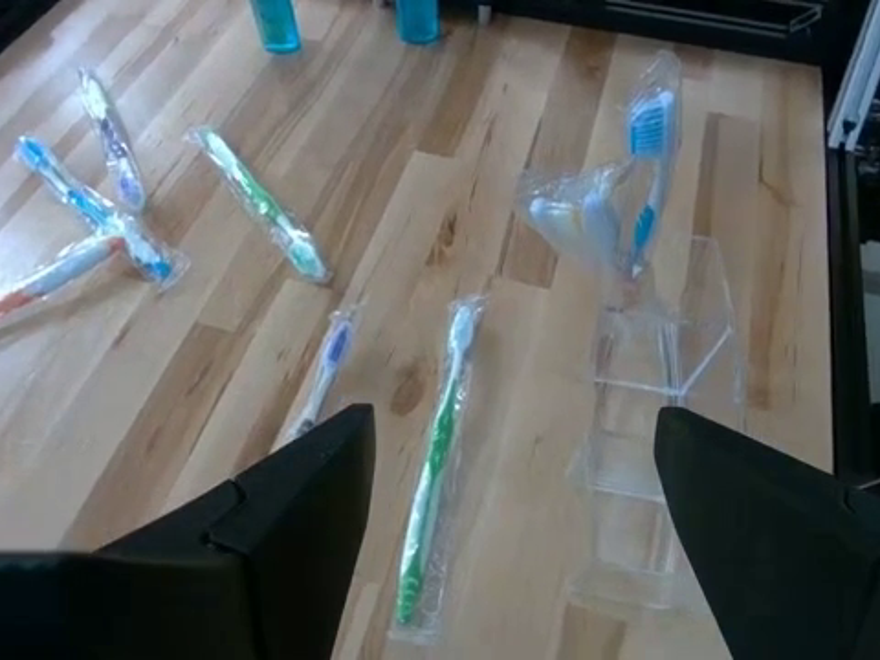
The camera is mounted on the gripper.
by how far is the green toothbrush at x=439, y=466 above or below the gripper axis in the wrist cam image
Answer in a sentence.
In the wrist view, the vertical jog that puts the tool tip in line with the green toothbrush at x=439, y=466 is 5.1 inches down.
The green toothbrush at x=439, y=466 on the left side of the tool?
yes
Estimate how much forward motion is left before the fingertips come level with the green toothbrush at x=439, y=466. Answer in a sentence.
The fingertips would draw level with the green toothbrush at x=439, y=466 after a forward move of 7.7 inches.
